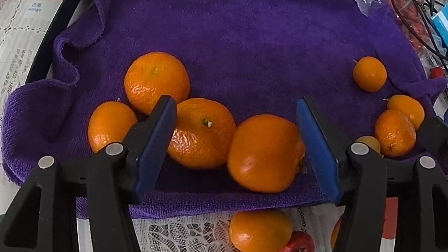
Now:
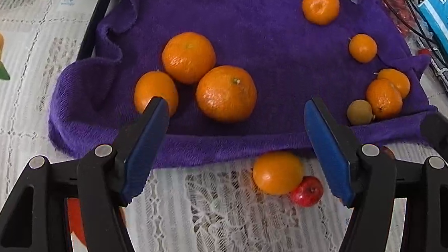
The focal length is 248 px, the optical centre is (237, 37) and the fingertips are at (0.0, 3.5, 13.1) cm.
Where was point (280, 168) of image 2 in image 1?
[263, 229]
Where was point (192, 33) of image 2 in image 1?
[162, 54]
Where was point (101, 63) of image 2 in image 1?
[55, 86]
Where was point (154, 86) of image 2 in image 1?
[110, 121]
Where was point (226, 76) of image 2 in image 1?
[196, 115]
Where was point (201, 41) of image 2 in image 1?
[171, 64]
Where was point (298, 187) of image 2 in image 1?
[285, 247]
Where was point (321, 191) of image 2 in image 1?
[311, 250]
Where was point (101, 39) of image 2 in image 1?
[57, 57]
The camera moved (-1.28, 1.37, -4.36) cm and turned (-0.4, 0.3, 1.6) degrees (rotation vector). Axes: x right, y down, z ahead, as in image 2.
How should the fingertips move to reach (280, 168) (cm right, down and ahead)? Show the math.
In image 1: (263, 229)
Lens distortion: too large to triangulate
Estimated depth ~ 14.2 cm
Right of the camera ~ 2.8 cm
Down from the camera ~ 8.4 cm
Offset = (right, down, depth) - fingertips = (2.8, 8.4, 14.2) - (0.0, 3.5, 13.1) = (2.8, 4.9, 1.1) cm
Between the fingers? no
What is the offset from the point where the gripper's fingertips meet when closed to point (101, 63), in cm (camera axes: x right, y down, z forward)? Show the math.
In image 1: (55, 86)
Lens distortion: too large to triangulate
Estimated depth ~ 16.5 cm
Right of the camera ~ -10.1 cm
Down from the camera ~ 1.9 cm
Offset = (right, down, depth) - fingertips = (-10.1, 1.9, 16.5) - (0.0, 3.5, 13.1) = (-10.1, -1.6, 3.4) cm
Between the fingers? no
